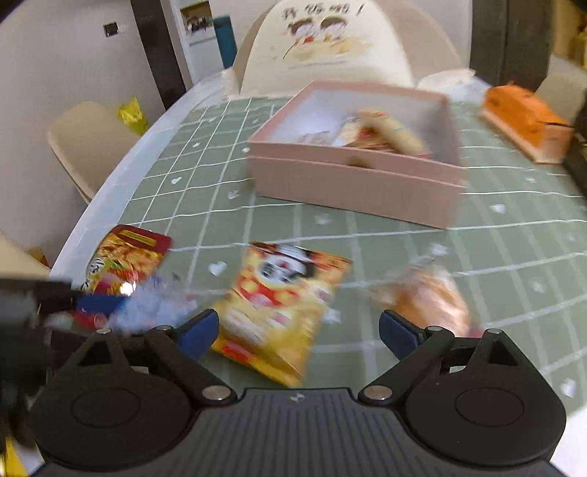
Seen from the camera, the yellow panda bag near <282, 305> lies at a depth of 18 cm.
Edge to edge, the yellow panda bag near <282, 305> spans 7 cm.
